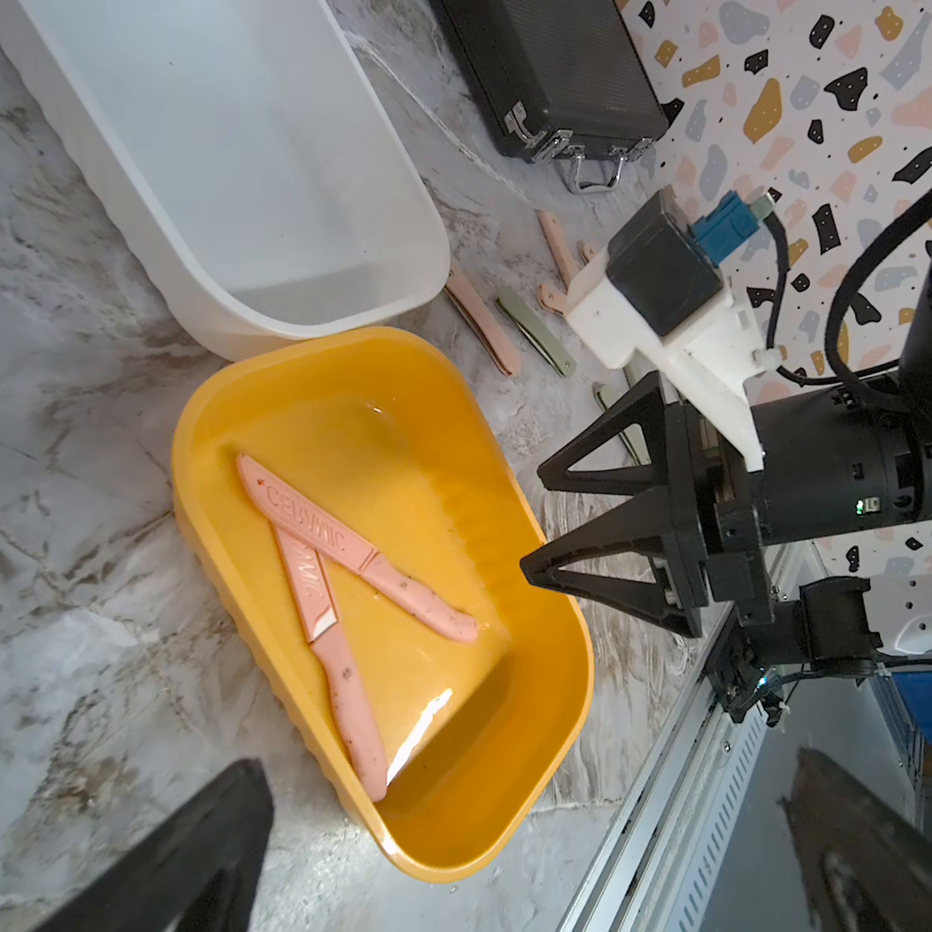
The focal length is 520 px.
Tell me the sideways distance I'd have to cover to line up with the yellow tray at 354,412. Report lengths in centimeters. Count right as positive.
-10.8
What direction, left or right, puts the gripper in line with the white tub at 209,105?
left
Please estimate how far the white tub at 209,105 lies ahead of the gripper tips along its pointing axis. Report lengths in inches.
12.1
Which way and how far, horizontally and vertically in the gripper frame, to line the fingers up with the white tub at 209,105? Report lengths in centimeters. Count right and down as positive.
(-18.8, -13.6)
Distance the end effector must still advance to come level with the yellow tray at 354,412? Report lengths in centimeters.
24.4
